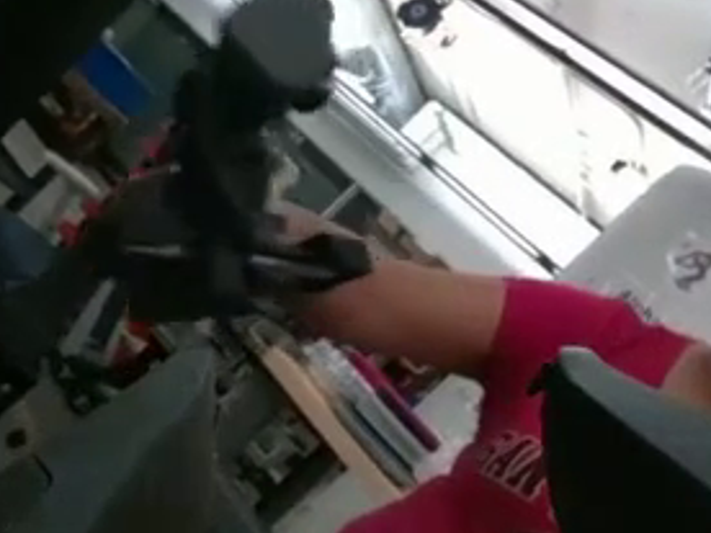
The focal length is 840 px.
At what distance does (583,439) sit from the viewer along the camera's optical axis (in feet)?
0.305

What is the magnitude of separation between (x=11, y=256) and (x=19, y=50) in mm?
2188

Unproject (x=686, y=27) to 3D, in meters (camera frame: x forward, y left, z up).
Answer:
(3.454, -1.344, 0.980)

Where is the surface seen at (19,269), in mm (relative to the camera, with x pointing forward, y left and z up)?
(2474, 1024, -8)

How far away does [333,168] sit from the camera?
5.189m

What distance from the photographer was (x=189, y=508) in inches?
3.46

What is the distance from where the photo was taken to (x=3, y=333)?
675mm

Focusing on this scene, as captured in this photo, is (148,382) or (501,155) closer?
(148,382)

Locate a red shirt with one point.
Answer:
(503, 462)

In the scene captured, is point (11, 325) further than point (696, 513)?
Yes

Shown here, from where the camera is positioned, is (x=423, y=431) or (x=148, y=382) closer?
(x=148, y=382)

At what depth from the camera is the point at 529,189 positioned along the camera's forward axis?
510.5 cm

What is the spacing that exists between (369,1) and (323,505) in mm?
3350

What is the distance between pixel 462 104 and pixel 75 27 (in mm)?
4742

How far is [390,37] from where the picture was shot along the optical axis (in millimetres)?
5081

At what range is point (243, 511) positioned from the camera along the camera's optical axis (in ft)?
6.099

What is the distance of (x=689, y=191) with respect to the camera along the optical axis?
98.97 inches

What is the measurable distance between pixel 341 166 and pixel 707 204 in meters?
2.965
